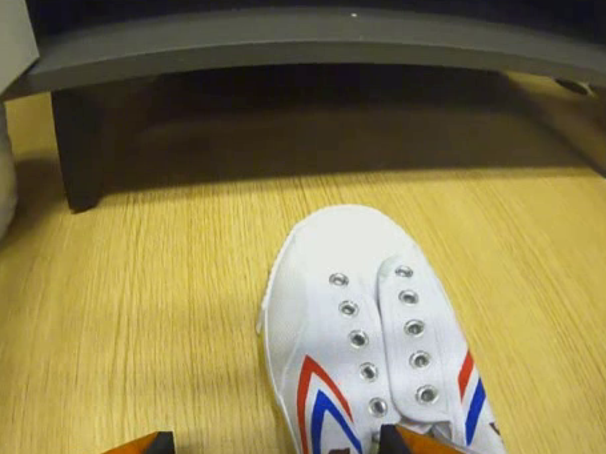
the surface at 295,288 distance to camera: 18.6 centimeters.
distant one of the surface at 532,413, the surface at 133,272: The surface at 133,272.
estimated depth of the surface at 137,261: 23.2 centimeters.
more remote of the surface at 604,441 and the surface at 369,442: The surface at 604,441.
depth to the surface at 145,51: 19.1 centimeters.
